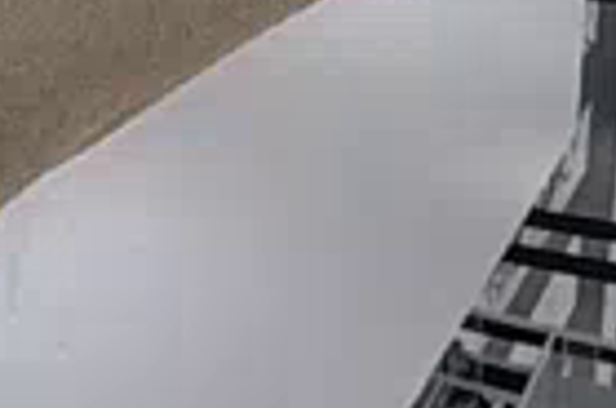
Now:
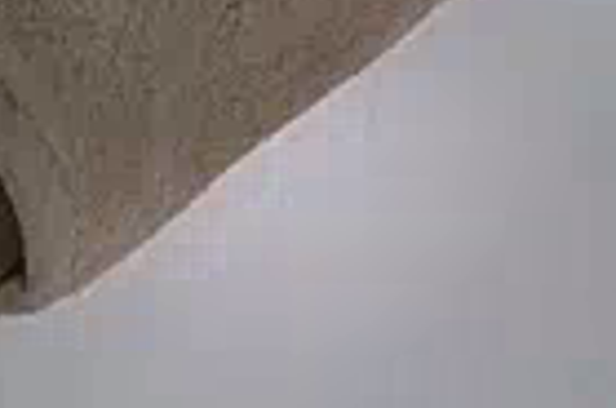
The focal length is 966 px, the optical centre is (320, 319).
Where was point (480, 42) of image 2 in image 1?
[134, 196]
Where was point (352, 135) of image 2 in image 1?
out of view
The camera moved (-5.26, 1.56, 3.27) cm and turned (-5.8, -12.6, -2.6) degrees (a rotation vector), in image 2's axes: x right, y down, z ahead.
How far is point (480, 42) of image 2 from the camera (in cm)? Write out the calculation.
In image 1: (134, 196)
Lens distortion: small
Corrected for the turn = (134, 196) rotated by (5.8, 12.6, 2.6) degrees = (355, 94)
Disparity in x = 355 − 480 = -125 px
Pixels from centre = 355 − 320 = 35 px
Depth = (focal length × move right − pixels from centre × move ahead) ÷ disparity = (966 × (-5.26) − 35 × 3.27) ÷ (-125) = (-5081.16 − 114.45) ÷ (-125) = -5195.61 ÷ (-125) = 41.6 cm
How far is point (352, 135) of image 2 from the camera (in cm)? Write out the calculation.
In image 1: out of view, so can't triangulate
Depth by eye ≈ 36.3 cm
